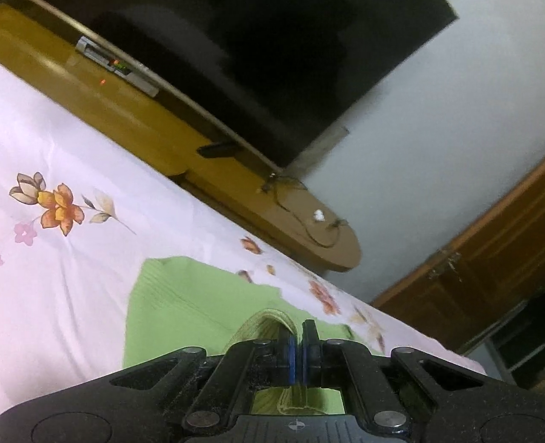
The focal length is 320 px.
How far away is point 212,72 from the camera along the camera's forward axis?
0.738 meters

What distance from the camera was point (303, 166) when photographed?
1.078 meters

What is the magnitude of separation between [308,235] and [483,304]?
1470 mm

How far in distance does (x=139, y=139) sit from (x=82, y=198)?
1.334 ft

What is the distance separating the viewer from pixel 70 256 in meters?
0.212

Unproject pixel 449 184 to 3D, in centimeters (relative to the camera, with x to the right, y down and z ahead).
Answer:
(80.0, -18.4, 129.2)

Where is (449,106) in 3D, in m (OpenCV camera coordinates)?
(0.702, -0.483, 1.090)

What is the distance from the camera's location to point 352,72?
76.1 centimetres

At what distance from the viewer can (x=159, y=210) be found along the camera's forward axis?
0.342 meters

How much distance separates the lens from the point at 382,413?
0.056m

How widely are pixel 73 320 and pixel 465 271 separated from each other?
1724 millimetres

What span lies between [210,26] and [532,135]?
149.0cm

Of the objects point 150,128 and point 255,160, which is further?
point 255,160

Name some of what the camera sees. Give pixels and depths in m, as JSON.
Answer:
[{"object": "wooden TV stand", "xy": [127, 101], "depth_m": 0.680}, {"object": "green garment", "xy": [178, 306], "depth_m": 0.263}, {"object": "wooden door", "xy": [510, 254], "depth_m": 1.407}, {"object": "floral sheet", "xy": [41, 161], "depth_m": 0.242}]

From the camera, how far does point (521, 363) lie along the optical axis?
97.29 inches

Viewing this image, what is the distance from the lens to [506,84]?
101.7 cm

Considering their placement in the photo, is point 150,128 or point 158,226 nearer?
point 158,226

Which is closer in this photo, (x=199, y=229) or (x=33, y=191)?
(x=33, y=191)
